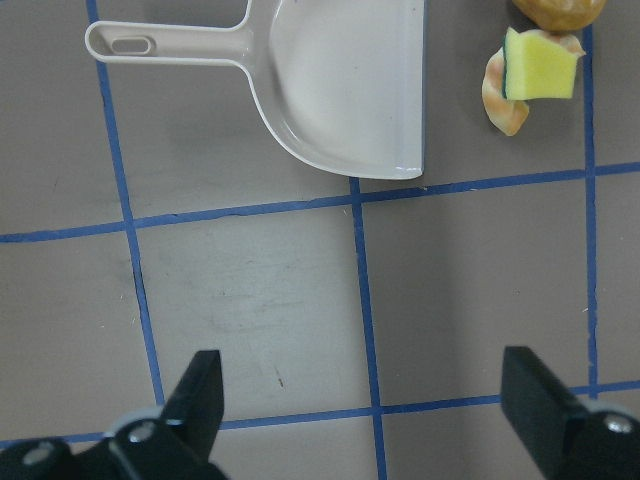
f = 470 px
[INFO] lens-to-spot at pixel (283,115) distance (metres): 0.463
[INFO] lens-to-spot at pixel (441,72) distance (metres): 0.463
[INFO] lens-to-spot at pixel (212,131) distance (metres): 0.475
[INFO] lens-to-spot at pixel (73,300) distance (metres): 0.506
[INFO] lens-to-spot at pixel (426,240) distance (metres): 0.489
